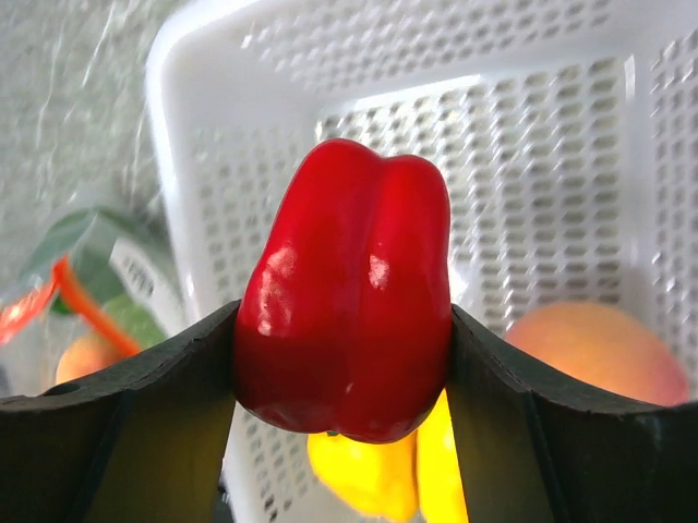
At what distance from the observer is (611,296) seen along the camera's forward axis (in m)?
0.238

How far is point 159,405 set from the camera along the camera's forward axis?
8.4 cm

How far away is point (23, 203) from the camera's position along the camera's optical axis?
474mm

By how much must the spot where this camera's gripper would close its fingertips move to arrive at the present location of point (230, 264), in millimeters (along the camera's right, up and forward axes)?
(-66, 16, 91)

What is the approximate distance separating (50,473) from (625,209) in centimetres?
25.6

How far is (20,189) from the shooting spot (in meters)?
0.470

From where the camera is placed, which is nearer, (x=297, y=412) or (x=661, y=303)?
(x=297, y=412)

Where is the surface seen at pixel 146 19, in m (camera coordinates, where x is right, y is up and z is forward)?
(-0.170, 0.194, 0.341)

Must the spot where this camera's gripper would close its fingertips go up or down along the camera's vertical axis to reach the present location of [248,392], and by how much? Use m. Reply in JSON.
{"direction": "down", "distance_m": 0.018}

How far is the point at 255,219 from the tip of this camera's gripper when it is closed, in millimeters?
127

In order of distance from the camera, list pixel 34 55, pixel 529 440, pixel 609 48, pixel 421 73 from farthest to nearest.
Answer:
pixel 34 55
pixel 421 73
pixel 609 48
pixel 529 440

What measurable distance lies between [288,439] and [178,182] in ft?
0.562

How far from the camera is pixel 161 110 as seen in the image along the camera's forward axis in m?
0.217

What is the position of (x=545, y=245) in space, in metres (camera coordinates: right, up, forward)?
(0.109, 0.008, 0.246)

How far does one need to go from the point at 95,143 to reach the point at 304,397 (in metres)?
0.398

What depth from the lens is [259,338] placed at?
112mm

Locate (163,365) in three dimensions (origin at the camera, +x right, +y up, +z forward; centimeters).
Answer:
(-4.1, -2.2, 9.0)

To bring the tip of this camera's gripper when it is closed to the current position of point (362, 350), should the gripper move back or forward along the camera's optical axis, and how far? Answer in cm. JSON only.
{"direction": "back", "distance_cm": 3.8}

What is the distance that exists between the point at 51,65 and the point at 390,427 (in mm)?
474

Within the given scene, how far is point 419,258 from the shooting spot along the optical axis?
115 millimetres

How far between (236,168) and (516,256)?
0.172 metres

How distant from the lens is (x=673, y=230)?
0.210 metres

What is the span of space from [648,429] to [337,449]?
24.1 cm

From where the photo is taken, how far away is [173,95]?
213 mm

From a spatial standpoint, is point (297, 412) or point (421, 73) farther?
point (421, 73)

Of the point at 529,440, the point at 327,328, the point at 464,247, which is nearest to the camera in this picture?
the point at 529,440

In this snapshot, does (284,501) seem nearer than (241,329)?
No
